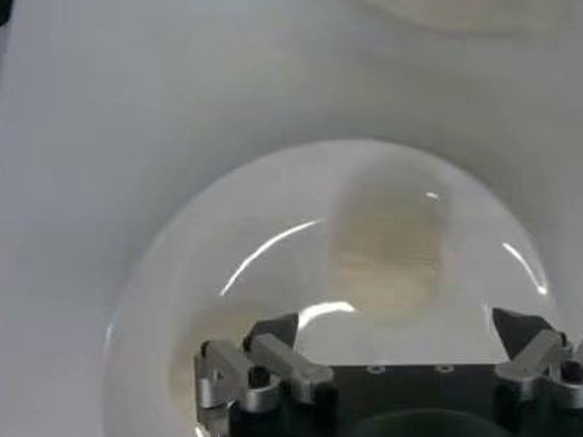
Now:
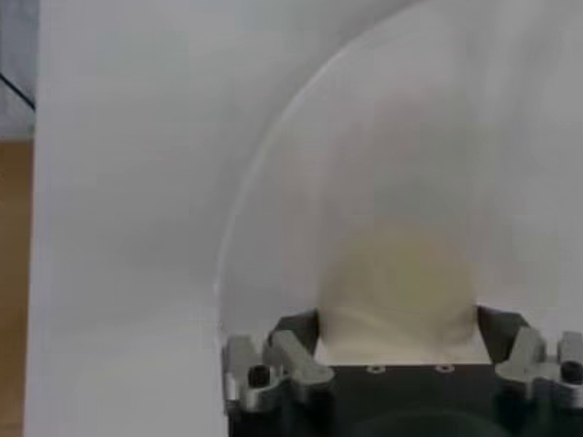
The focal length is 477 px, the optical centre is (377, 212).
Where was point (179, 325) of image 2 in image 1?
[76, 371]
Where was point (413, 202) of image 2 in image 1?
[264, 289]
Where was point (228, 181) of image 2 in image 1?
[126, 265]
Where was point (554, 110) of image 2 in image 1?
[375, 228]
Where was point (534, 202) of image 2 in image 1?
[357, 293]
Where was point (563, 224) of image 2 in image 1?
[379, 310]
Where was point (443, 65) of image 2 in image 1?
[290, 195]
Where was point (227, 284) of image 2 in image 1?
[114, 344]
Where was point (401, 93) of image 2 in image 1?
[258, 212]
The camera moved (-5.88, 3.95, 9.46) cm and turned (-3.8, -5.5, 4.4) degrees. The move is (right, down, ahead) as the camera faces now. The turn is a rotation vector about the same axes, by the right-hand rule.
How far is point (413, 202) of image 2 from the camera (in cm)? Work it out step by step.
Match in image 1: (264, 289)
Lens distortion: small
With the camera's turn undone = (264, 289) rotated by (3.8, 5.5, -4.4) degrees = (317, 262)
Disparity in x = 317 − 413 = -96 px
Pixels from centre = 317 − 377 = -60 px
Depth = (focal length × move right − pixels from centre × move ahead) / disparity = (477 × (-5.88) − (-60) × 9.46) / (-96) = (-2804.76 − (-567.6)) / (-96) = -2237.16 / (-96) = 23.3 cm
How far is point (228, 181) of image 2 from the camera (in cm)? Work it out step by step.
Match in image 1: (126, 265)
Lens distortion: small
With the camera's turn undone = (126, 265) rotated by (3.8, 5.5, -4.4) degrees = (186, 248)
Disparity in y = 248 − 181 = 67 px
Pixels from centre = 248 − 212 = 36 px
Depth = (focal length × move down − pixels from centre × move ahead) / disparity = (477 × 3.95 − 36 × 9.46) / 67 = (1884.15 − 340.56) / 67 = 1543.59 / 67 = 23.0 cm
